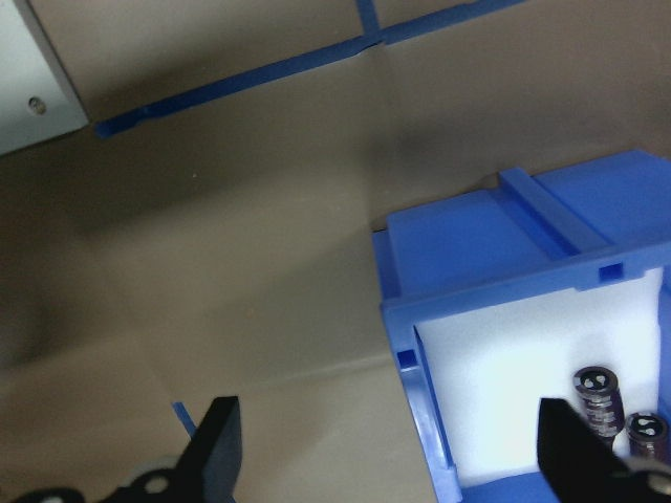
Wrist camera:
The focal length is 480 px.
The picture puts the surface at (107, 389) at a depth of 16 inches.
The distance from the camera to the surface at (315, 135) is 13 inches.
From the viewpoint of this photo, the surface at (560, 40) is 12 inches away.
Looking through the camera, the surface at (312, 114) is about 12 inches away.
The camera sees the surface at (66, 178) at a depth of 13 inches.
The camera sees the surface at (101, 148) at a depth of 13 inches.
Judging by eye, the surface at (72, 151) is 13 inches from the camera.
